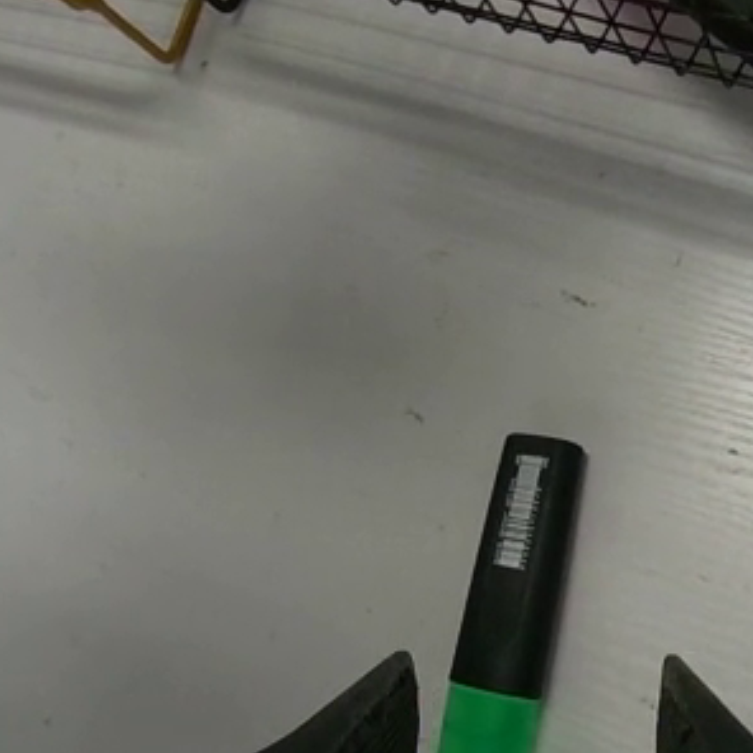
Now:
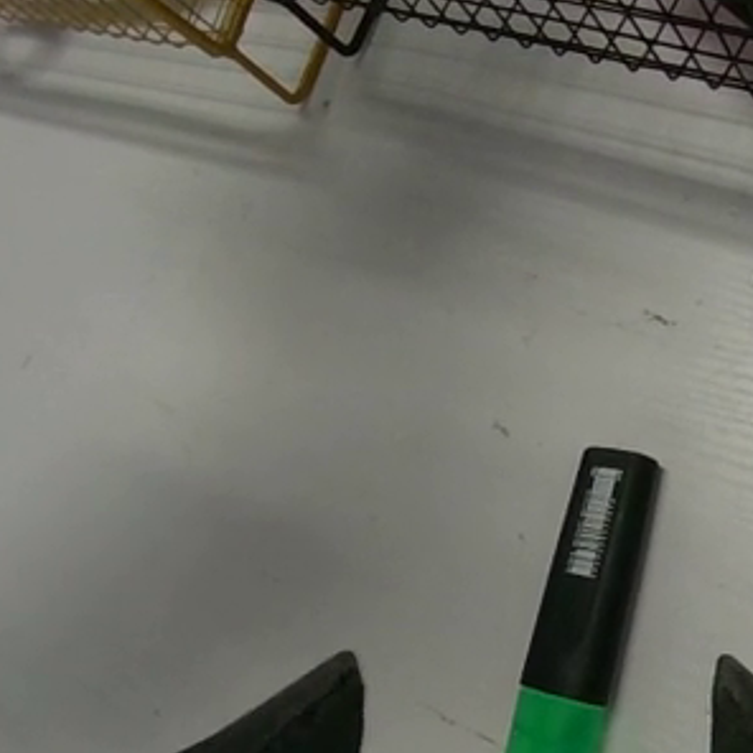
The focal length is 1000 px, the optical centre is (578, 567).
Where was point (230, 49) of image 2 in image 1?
[95, 1]
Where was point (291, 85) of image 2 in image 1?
[163, 42]
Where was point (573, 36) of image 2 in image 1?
[484, 3]
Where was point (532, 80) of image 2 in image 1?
[435, 45]
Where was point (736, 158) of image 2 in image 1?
[651, 134]
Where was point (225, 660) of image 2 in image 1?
[122, 665]
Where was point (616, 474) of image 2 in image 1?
[542, 462]
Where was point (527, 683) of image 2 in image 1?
[457, 679]
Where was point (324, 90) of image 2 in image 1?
[200, 49]
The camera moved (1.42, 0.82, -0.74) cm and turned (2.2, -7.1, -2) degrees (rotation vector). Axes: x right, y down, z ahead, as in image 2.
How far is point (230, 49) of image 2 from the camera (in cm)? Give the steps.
Match in image 1: (95, 1)
Lens distortion: too large to triangulate
Estimated depth ≈ 35.1 cm
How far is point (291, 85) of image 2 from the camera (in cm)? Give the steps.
Match in image 1: (163, 42)
Lens distortion: too large to triangulate
Estimated depth ≈ 39.2 cm
